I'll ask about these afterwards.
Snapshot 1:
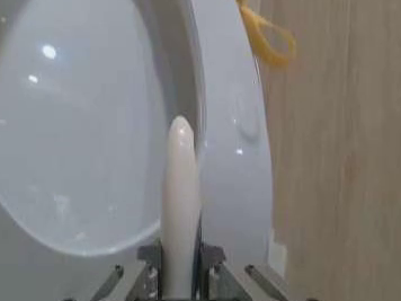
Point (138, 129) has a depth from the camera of 38.1 centimeters.
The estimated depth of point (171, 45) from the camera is 39.5 centimeters.
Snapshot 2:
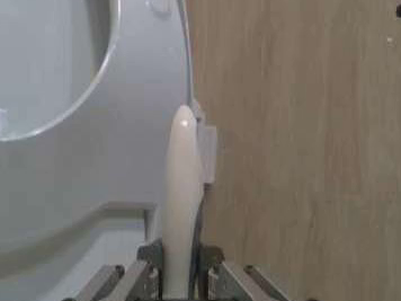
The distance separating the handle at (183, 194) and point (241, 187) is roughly 50.2 centimeters.
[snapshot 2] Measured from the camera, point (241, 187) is 67.1 centimeters away.
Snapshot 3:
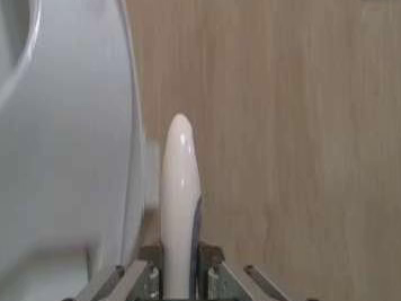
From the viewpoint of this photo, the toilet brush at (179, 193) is 18.4 centimeters away.
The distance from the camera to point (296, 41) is 53.0 centimeters.
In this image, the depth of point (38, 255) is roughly 24.9 centimeters.
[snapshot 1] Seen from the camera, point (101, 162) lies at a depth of 35.3 centimeters.
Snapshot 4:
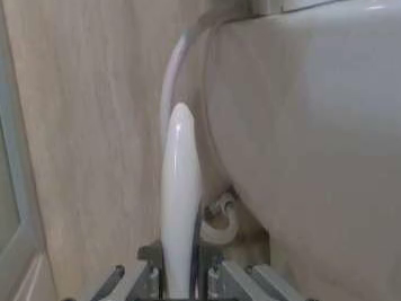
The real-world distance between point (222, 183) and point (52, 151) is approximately 33.8 centimeters.
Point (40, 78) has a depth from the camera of 68.2 centimeters.
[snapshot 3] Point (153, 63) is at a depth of 67.0 centimeters.
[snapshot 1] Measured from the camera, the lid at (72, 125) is 34.6 centimeters away.
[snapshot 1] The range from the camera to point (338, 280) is 60.4 centimeters.
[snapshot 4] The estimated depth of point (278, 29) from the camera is 33.3 centimeters.
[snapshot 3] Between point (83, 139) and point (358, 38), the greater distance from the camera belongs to point (358, 38).
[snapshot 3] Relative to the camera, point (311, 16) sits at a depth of 51.5 centimeters.
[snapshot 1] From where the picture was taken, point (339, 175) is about 64.9 centimeters away.
